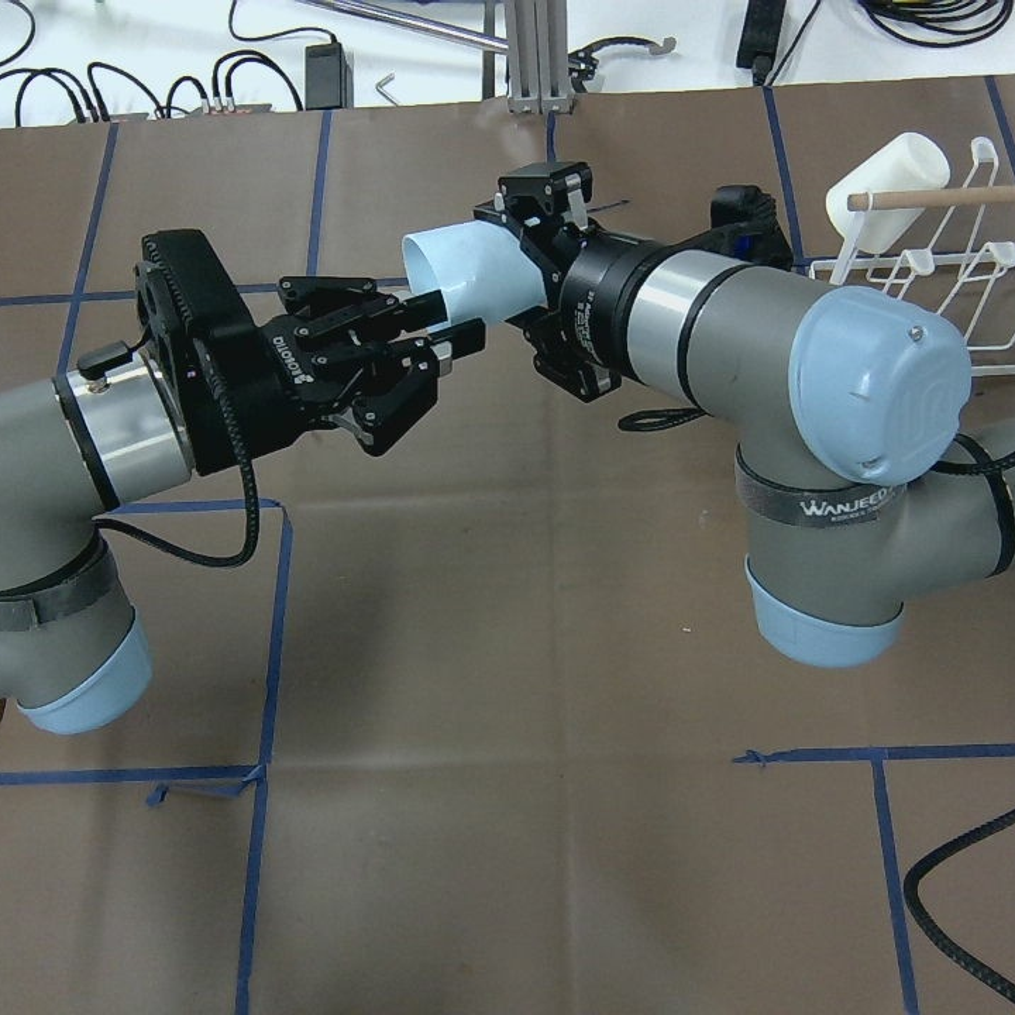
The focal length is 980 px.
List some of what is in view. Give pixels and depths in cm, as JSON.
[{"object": "white ikea cup", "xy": [905, 161], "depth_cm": 81.7}, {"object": "aluminium frame post", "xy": [537, 30], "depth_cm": 97.1}, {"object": "black power adapter", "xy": [329, 76], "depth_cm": 120.2}]
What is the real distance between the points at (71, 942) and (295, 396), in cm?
49.8
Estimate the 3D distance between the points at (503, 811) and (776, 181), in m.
0.679
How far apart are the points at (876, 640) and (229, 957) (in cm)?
54.5
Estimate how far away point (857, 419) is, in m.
0.392
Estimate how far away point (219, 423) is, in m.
0.515
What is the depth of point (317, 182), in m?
1.046
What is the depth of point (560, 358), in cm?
64.1
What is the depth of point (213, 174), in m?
1.069
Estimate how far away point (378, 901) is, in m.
0.749
